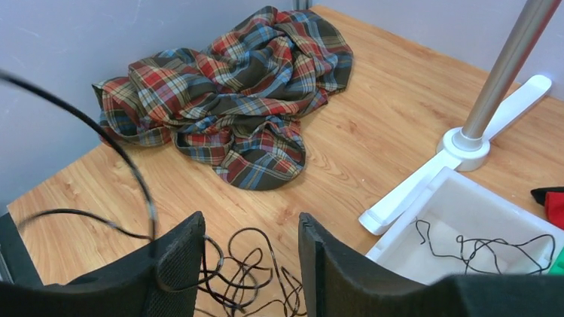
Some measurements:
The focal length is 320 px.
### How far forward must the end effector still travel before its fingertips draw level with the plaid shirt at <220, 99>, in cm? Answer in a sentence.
The forward offset of the plaid shirt at <220, 99> from the gripper's fingertips along the gripper's pointing direction is 29.5 centimeters.

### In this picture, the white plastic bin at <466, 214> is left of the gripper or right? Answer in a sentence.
Measured against the claw, the white plastic bin at <466, 214> lies right.

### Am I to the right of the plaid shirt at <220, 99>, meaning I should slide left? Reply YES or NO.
YES.

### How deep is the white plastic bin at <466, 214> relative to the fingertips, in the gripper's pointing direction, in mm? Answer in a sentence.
The along-axis distance from the fingertips to the white plastic bin at <466, 214> works out to 115 millimeters.

